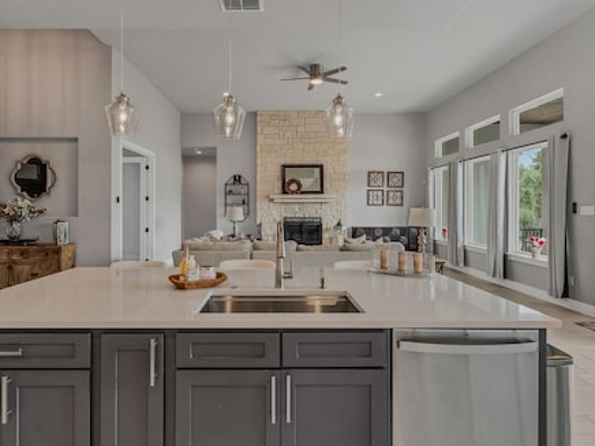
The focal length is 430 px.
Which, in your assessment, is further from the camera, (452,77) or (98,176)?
(452,77)

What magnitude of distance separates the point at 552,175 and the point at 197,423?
535 centimetres

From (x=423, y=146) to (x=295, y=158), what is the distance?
2916 mm

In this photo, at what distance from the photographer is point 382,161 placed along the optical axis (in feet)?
31.8

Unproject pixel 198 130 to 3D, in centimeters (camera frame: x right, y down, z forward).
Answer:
(-219, -205, 930)

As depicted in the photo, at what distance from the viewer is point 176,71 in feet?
21.1

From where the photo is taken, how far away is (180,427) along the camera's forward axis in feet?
5.27

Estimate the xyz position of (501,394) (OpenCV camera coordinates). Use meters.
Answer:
(0.76, 0.64, 1.67)

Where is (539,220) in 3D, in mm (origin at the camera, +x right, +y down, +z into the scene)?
(3306, -47, 6078)

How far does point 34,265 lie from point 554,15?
6548 millimetres

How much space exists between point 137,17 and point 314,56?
294 centimetres

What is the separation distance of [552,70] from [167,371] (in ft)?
19.3

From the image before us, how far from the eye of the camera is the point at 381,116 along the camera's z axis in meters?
9.66

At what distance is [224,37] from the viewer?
5.09m

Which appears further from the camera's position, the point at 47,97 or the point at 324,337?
the point at 47,97

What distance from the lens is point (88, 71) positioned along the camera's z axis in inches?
205

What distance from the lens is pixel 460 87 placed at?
774 centimetres

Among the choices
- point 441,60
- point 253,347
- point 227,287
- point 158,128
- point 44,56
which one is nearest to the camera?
point 253,347

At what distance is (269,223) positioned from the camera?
928 cm

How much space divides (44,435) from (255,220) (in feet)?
25.5

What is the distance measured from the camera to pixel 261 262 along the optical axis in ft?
10.5

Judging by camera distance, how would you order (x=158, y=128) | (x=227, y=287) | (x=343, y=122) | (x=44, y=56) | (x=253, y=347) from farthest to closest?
(x=158, y=128), (x=44, y=56), (x=343, y=122), (x=227, y=287), (x=253, y=347)

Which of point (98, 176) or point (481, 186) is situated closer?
point (98, 176)
